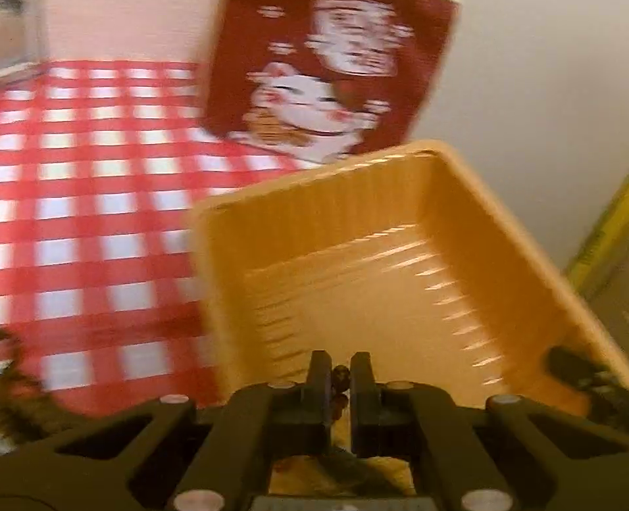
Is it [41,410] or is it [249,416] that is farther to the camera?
[41,410]

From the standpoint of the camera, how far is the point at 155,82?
589 mm

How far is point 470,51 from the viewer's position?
0.82m

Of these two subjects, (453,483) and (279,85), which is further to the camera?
(279,85)

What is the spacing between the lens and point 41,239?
0.35 meters

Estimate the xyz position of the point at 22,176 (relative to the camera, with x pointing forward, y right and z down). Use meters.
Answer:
(0.396, -0.273, -0.071)

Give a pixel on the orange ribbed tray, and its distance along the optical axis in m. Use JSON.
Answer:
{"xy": [390, 247], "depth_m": 0.402}

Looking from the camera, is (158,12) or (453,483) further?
(158,12)

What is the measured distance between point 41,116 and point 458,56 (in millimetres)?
701

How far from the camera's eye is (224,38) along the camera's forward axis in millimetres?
456

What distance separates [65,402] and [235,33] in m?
0.37

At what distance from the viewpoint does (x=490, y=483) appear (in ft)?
0.20

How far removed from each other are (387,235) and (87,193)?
26.8cm

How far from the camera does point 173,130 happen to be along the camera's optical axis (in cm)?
51.7

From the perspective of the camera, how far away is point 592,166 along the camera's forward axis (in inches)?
48.78

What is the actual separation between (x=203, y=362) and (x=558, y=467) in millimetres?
285

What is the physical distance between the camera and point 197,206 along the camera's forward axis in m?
0.35

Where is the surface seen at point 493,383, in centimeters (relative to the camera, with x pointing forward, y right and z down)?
(32.3, 12.5, 9.1)
